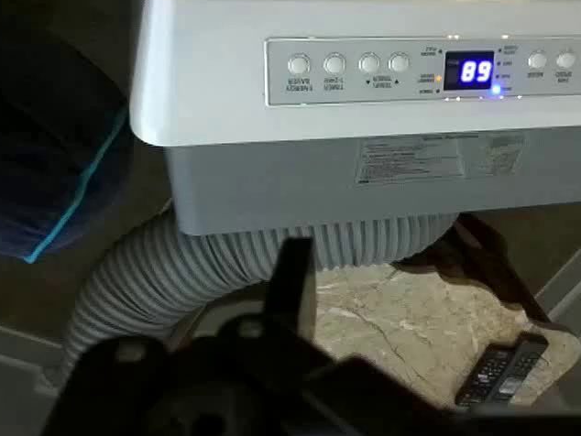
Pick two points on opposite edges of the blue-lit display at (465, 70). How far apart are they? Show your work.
Real size ≈ 3.8 cm
Endpoints: (445, 70), (493, 70)
Size in the image = 493 - 445 = 48 px
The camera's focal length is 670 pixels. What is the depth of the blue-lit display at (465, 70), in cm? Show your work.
Depth = focal length × real size / size in the image = 670 × 3.8 / 48 = 53.0 cm
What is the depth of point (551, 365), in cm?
104.8
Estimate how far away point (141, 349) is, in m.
0.107
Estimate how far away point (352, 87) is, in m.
0.492
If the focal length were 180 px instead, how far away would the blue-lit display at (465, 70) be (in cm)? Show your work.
Depth = focal length × real size / size in the image = 180 × 3.8 / 48 = 14.2 cm
